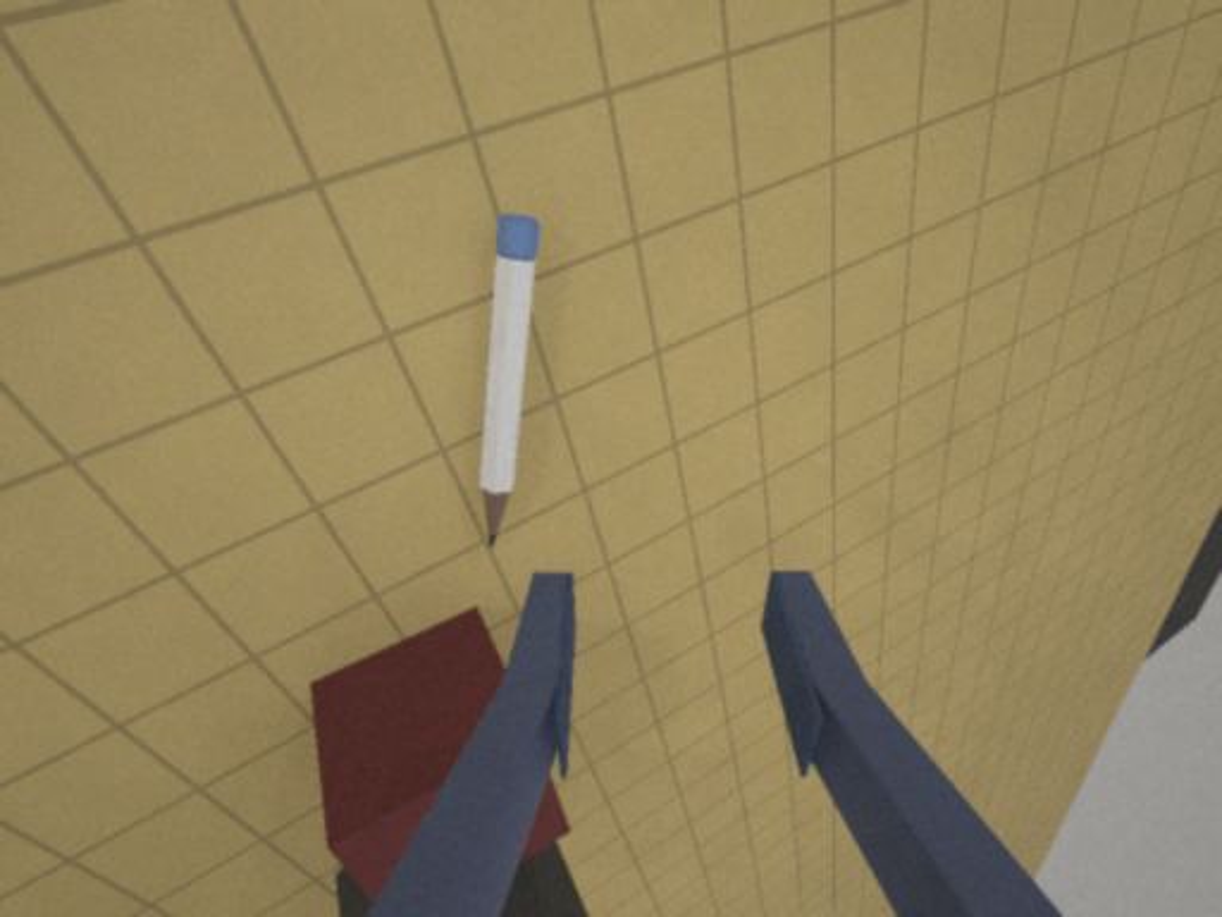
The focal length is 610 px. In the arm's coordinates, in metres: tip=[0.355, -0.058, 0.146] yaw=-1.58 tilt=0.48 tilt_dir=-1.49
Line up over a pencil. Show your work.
Pencil: at (507, 361)
Where the gripper would land: (531, 437)
Gap right in the image ≈ -0.007 m
Gap up in the image ≈ 0.026 m
Image right, in the arm's axes = (cos(yaw), sin(yaw)) = (cos(-1.58), sin(-1.58)) = (-0.009, -1.000)
Image up, in the arm's axes = (-sin(yaw), cos(yaw)) = (1.000, -0.009)
Move = gap right × image right + gap up × image up = -0.007 × (-0.009, -1.000) + 0.026 × (1.000, -0.009) = (0.026, 0.007) m
Goal = tip + move = (0.355, -0.058) + (0.026, 0.007) = (0.381, -0.051) m
Distance to move = √(0.026² + 0.007²) = 0.027 m
Already lined up (within 0.02 m)? 0.027 ≥ 0.02, so no
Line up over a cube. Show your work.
Cube: at (406, 743)
Where the gripper would land: (531, 437)
Gap right in the image ≈ -0.049 m
Gap up in the image ≈ -0.056 m
Image right, in the arm's axes = (cos(yaw), sin(yaw)) = (cos(-1.58), sin(-1.58)) = (-0.009, -1.000)
Image up, in the arm's axes = (-sin(yaw), cos(yaw)) = (1.000, -0.009)
Move = gap right × image right + gap up × image up = -0.049 × (-0.009, -1.000) + (-0.056) × (1.000, -0.009) = (-0.056, 0.050) m
Goal = tip + move = (0.355, -0.058) + (-0.056, 0.050) = (0.299, -0.008) m
Distance to move = √((-0.056)² + 0.050²) = 0.075 m
Already lined up (within 0.02 m)? 0.075 ≥ 0.02, so no
